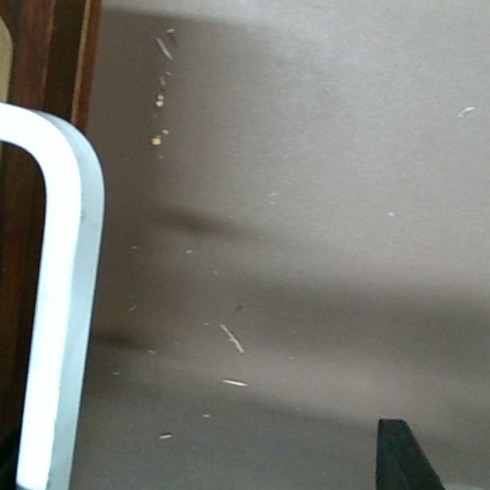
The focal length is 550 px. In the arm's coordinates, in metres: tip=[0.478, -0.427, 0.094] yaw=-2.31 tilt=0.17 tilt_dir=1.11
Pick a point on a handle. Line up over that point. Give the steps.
Handle: pixel (58, 307)
Going straight down, the gripper lands at: (266, 326)
Offset right in the picture ≈ -0.020 m
Offset up in the picture ≈ 0.053 m
Picture right, in the arm's axes = (cos(yaw), sin(yaw)) = (cos(-2.31), sin(-2.31)) = (-0.674, -0.739)
Picture up, in the arm's axes = (-sin(yaw), cos(yaw)) = (0.739, -0.674)
Move = offset right × picture right + offset up × picture up = -0.020 × (-0.674, -0.739) + 0.053 × (0.739, -0.674) = (0.053, -0.021) m
Target = tip + move = (0.478, -0.427) + (0.053, -0.021) = (0.531, -0.448) m
Length of the move = √(0.053² + (-0.021)²) = 0.057 m
Already lined up (within 0.02 m)? 0.057 ≥ 0.02, so no
